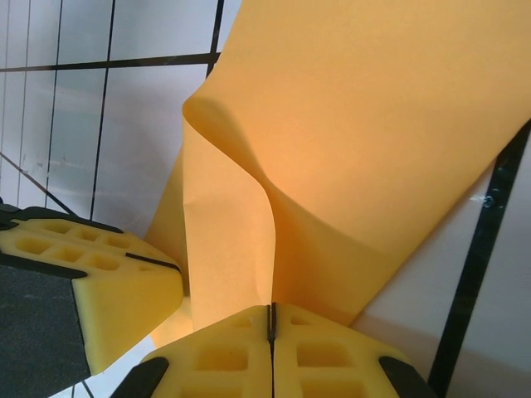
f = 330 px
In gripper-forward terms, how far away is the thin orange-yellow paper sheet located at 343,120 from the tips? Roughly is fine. Approximately 0.02 m
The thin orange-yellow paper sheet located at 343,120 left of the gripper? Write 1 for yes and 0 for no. 0
